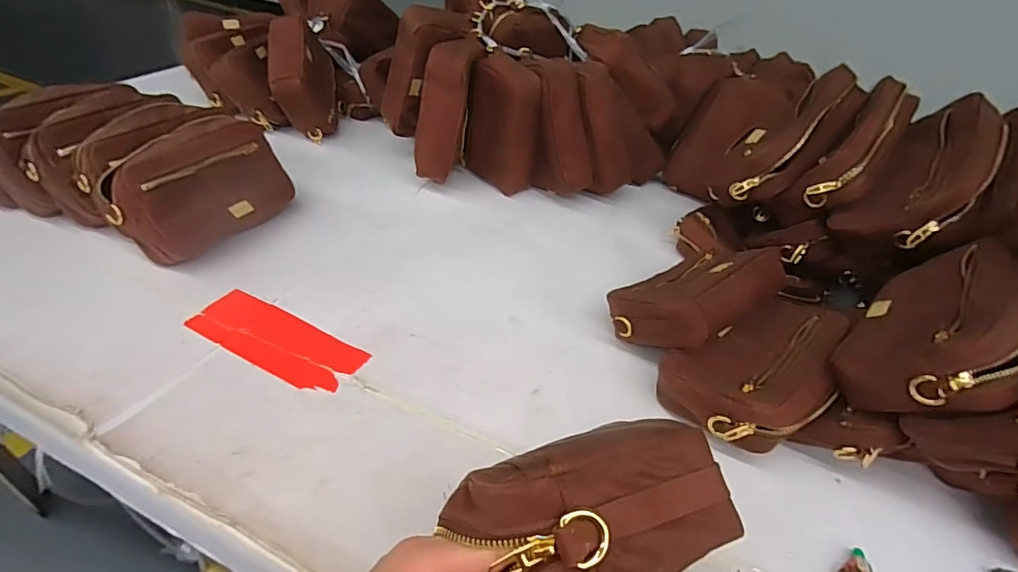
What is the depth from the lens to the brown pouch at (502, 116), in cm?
75.9
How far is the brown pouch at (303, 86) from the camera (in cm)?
87.8
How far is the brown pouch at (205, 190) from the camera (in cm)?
61.5
